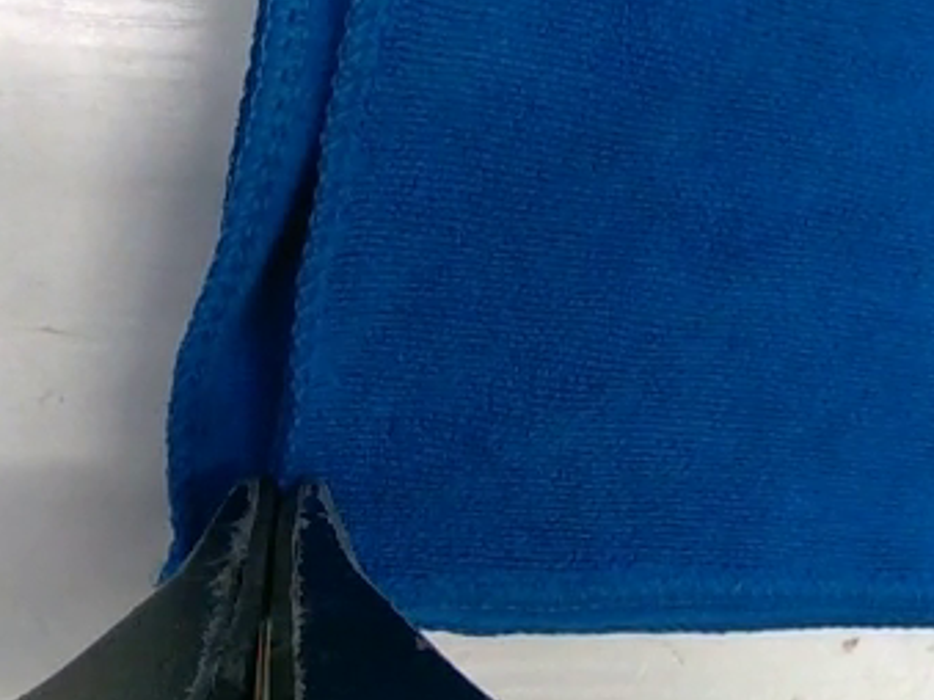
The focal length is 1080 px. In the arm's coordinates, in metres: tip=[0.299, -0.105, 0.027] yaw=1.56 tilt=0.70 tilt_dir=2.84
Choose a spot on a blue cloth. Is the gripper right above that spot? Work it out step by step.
Blue cloth: pixel (770, 144)
Spot straight below the gripper: (269, 465)
Gap right in the image ≈ 0.079 m
Gap up in the image ≈ 0.048 m
Image right, in the arm's axes = (cos(yaw), sin(yaw)) = (cos(1.56), sin(1.56)) = (0.011, 1.000)
Image up, in the arm's axes = (-sin(yaw), cos(yaw)) = (-1.000, 0.011)
Move = gap right · image right + gap up · image up = 0.079 · (0.011, 1.000) + 0.048 · (-1.000, 0.011) = (-0.047, 0.080) m
Goal = tip + move = (0.299, -0.105) + (-0.047, 0.080) = (0.252, -0.025) m
Distance to move = √((-0.047)² + 0.080²) = 0.093 m
Lined up (within 0.02 m)? 0.093 ≥ 0.02, so no
